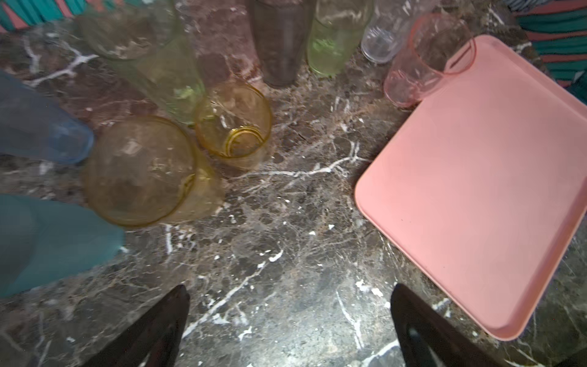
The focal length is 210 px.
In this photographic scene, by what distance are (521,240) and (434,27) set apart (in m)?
0.308

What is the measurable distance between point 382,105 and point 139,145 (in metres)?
0.332

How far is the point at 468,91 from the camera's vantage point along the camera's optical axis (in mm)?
346

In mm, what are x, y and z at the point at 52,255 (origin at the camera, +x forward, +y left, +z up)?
(181, 207, -65)

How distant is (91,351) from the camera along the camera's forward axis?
0.816 feet

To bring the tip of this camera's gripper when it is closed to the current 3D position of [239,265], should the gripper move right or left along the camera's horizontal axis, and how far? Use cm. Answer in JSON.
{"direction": "left", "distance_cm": 6.3}

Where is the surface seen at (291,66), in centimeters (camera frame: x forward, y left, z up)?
(29.0, -0.6, 14.6)

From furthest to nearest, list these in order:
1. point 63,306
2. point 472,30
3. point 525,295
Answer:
point 472,30
point 525,295
point 63,306

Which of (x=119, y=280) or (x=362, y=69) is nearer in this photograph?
(x=119, y=280)

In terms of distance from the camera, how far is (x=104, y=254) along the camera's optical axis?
25.0 centimetres

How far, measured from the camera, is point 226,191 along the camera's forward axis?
29.6cm

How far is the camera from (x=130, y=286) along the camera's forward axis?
0.266m

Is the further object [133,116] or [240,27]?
[240,27]

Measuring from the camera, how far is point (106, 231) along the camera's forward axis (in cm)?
24.9

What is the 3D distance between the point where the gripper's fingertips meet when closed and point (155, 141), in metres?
0.154

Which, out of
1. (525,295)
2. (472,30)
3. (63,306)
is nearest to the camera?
(63,306)

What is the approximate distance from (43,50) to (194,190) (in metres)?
0.412

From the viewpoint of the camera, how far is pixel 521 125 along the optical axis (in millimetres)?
336

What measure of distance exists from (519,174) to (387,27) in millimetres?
293

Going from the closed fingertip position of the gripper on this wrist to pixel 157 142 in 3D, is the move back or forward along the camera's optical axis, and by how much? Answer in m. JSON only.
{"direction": "forward", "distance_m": 0.076}

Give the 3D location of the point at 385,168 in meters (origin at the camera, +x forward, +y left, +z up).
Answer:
(0.307, -0.147, 0.012)

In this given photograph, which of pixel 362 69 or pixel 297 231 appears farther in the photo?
pixel 362 69

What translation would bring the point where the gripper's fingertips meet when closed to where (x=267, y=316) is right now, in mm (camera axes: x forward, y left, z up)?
(168, 24, -115)

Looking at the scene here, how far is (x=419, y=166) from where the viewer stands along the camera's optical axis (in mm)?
315

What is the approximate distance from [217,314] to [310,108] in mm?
301

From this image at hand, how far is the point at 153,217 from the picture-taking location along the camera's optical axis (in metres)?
0.155

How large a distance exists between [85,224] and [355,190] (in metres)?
0.325
